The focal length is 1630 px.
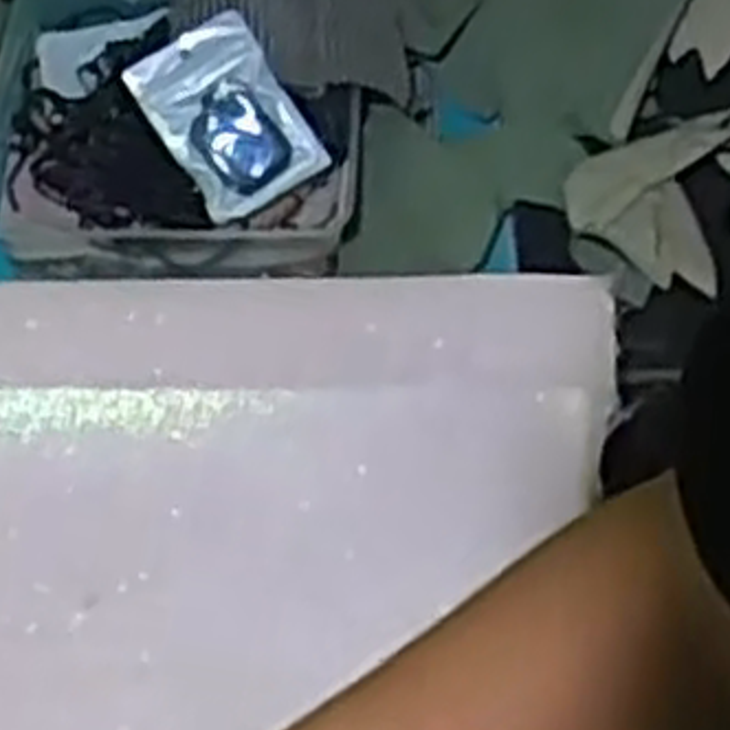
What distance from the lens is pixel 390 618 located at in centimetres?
65.1

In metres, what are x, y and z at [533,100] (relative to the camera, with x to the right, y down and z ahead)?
(0.098, -0.154, 0.948)

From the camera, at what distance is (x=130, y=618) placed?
2.081ft

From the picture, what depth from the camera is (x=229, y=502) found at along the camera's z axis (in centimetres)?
65.4

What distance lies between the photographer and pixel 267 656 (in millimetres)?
638

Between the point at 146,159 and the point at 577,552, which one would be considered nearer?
the point at 577,552

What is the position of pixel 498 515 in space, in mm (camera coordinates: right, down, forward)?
(52, 59, 667)

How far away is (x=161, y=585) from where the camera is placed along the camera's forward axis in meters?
0.640

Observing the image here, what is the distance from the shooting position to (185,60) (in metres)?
0.828

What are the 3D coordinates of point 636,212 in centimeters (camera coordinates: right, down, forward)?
(14.1, -8.0, 85.8)

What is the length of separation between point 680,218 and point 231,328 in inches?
11.55

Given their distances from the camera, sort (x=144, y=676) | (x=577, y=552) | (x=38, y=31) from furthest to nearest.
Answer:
1. (x=38, y=31)
2. (x=144, y=676)
3. (x=577, y=552)

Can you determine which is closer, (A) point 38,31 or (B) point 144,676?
(B) point 144,676

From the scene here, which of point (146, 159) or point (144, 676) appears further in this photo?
point (146, 159)

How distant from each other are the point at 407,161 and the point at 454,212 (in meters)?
0.041

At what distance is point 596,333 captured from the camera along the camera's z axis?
2.271 feet

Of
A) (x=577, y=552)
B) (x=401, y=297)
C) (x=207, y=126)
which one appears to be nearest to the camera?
(x=577, y=552)

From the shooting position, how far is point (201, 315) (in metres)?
0.683

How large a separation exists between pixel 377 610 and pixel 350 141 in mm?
293

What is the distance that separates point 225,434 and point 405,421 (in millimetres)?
74

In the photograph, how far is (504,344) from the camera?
0.687 m

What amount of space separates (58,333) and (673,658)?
36.0 centimetres

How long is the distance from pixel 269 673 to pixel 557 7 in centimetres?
44.6
